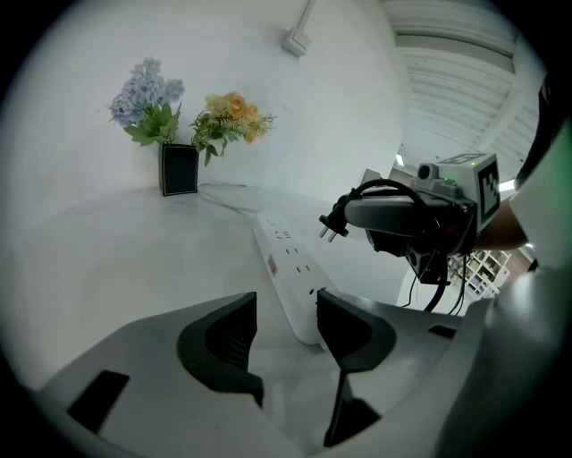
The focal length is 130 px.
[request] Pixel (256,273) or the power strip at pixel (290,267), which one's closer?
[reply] The power strip at pixel (290,267).
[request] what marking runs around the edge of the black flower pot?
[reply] A thin light-coloured line runs around the edge of its face, like stitching.
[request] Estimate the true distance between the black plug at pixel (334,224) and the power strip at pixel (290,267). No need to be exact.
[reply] 68 mm.
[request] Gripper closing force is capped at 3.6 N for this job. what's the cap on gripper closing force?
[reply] The closing force is capped at 3.6 N.
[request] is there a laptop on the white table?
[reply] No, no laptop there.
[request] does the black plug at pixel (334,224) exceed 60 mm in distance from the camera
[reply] Yes.
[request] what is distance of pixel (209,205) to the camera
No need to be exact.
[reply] 292 mm.
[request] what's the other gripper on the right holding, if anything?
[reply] It's holding a black plug with its metal prongs sticking out.
